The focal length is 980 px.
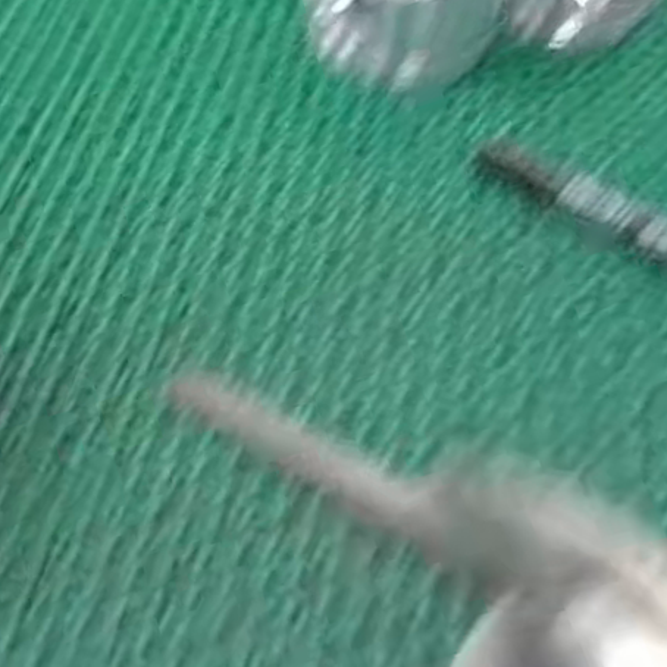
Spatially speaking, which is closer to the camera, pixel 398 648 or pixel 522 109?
pixel 398 648

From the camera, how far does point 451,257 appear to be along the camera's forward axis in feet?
1.339

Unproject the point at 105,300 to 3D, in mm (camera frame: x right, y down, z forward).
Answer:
(-89, -13, 374)

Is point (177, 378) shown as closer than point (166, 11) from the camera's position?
Yes

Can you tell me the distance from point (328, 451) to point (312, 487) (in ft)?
0.047

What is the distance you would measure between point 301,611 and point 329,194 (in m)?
0.171

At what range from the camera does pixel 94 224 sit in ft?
1.285

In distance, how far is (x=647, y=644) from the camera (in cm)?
25.7

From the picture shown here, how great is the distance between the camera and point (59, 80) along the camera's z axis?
0.428 meters

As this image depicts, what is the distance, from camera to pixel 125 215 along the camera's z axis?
1.301 feet

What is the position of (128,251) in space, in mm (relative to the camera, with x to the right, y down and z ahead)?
(-83, -33, 388)

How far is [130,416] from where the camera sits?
35.4 cm

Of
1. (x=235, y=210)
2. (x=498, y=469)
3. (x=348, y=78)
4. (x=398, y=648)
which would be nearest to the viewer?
(x=398, y=648)

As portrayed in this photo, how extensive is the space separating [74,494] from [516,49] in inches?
11.35

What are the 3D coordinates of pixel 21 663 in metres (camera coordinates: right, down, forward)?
(-0.098, 0.103, 0.309)

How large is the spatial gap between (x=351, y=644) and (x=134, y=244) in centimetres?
16.9

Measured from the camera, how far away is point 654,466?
375mm

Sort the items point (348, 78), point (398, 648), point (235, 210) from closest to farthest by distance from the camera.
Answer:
point (398, 648), point (235, 210), point (348, 78)

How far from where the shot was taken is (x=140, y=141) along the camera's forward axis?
41.7cm

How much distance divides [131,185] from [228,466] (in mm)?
130

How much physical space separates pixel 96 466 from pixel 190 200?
4.77 inches

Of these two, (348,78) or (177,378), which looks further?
(348,78)

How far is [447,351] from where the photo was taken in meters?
0.385
